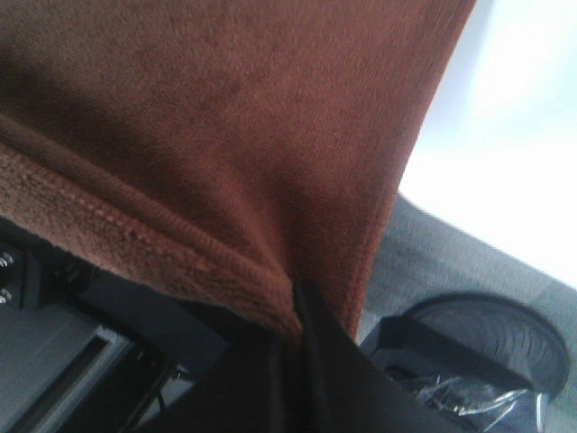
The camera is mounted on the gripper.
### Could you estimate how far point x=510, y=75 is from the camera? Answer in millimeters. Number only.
182

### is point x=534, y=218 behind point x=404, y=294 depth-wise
no

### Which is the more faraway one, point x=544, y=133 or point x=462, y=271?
point x=462, y=271

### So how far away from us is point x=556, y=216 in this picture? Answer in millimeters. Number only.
204

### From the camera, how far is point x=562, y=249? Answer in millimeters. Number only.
211

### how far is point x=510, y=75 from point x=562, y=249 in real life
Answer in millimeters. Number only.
87

